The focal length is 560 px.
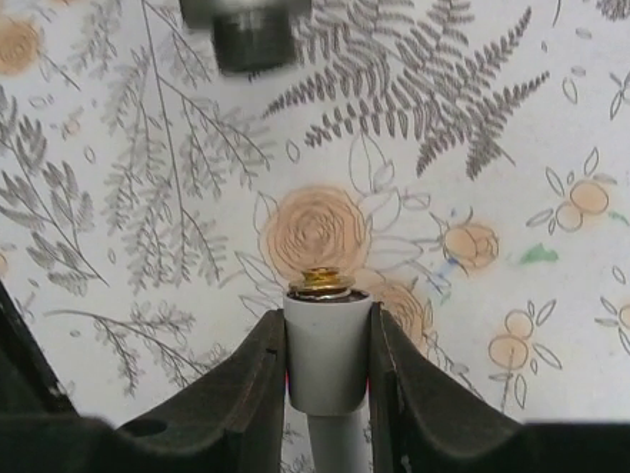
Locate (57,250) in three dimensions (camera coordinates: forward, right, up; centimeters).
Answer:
(23.5, -10.6, -0.6)

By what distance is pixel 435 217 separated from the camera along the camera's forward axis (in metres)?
0.203

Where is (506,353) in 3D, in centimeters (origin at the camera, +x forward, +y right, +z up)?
(18.6, 6.5, -4.0)

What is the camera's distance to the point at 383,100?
21.8 cm

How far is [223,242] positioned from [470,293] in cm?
9.5

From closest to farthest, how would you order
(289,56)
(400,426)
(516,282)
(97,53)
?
1. (400,426)
2. (289,56)
3. (516,282)
4. (97,53)

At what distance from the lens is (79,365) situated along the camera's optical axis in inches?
8.69

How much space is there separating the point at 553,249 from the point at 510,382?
48 mm

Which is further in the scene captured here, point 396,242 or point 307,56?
point 307,56

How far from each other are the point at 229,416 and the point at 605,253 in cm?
15.5

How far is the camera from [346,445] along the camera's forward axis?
13.8 centimetres

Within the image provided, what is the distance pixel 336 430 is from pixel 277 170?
0.114m

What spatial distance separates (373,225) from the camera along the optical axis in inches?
8.16

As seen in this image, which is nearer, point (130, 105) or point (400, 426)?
point (400, 426)

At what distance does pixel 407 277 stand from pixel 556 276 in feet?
0.166

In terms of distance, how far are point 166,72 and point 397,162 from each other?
0.109 metres

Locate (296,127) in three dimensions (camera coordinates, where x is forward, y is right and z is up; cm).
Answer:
(22.4, -0.7, 4.3)

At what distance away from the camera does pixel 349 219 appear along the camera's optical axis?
0.210m

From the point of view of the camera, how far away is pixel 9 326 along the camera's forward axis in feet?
0.771

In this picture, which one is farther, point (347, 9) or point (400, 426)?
point (347, 9)

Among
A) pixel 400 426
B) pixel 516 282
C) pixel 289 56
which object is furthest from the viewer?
pixel 516 282

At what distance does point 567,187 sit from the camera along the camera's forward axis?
0.194 m

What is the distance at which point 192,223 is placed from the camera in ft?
0.735
